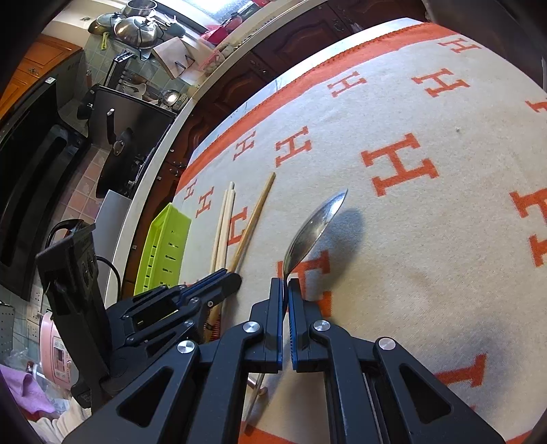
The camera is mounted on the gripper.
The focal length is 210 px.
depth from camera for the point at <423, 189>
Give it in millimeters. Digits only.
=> 107
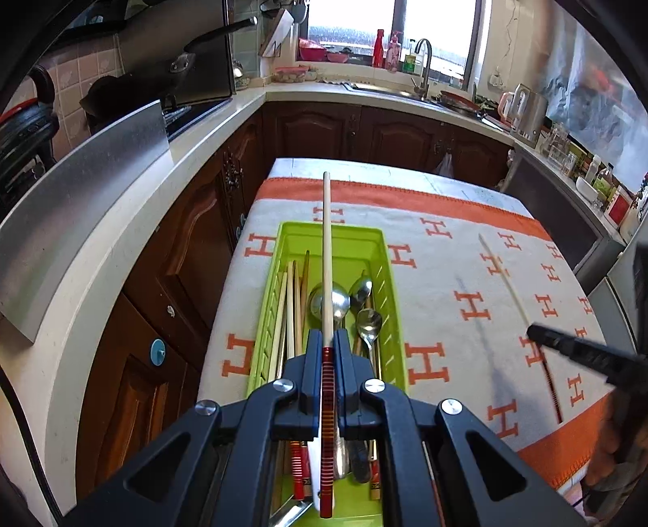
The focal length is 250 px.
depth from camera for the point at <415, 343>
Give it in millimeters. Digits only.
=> 238
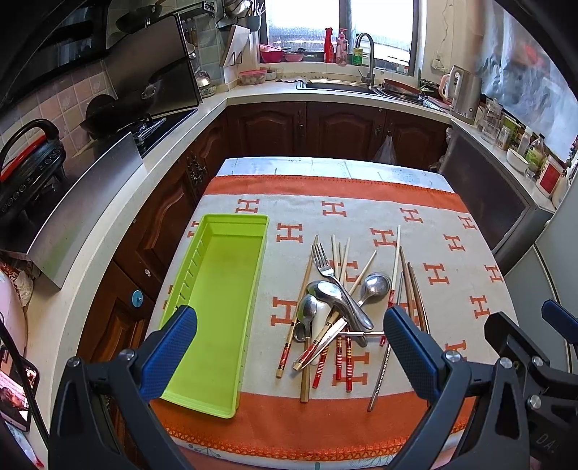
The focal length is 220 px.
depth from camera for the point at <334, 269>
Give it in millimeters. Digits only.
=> 344
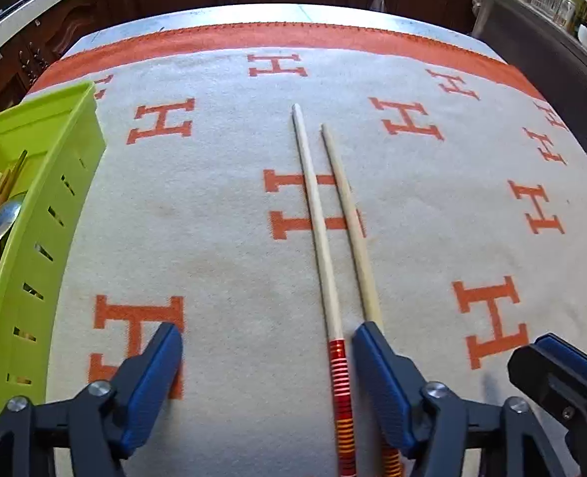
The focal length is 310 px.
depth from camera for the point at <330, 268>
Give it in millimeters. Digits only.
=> 138
